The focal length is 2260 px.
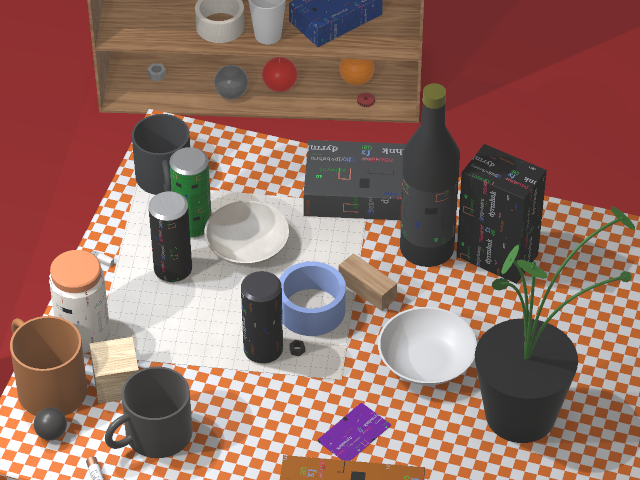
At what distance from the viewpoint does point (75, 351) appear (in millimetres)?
2969

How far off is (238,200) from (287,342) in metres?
0.272

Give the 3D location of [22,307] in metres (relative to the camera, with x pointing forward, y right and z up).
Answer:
(4.059, -0.535, -0.121)

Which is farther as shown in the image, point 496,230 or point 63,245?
point 63,245

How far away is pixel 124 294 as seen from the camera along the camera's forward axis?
121.94 inches

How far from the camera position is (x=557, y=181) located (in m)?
4.264

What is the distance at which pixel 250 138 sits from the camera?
10.826 feet

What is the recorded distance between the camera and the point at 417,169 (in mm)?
2996

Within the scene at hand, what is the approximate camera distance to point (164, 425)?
2.862 metres

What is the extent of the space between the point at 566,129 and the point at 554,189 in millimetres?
163

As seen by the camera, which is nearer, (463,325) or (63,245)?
(463,325)

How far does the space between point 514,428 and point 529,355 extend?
3.99 inches

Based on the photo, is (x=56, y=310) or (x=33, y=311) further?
(x=33, y=311)

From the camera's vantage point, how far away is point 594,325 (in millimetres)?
3058

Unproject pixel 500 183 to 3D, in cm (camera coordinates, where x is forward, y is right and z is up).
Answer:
(300.0, 24.0, 7.5)

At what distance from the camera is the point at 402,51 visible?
13.976ft

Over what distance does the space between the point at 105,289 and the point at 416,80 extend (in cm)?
158.0
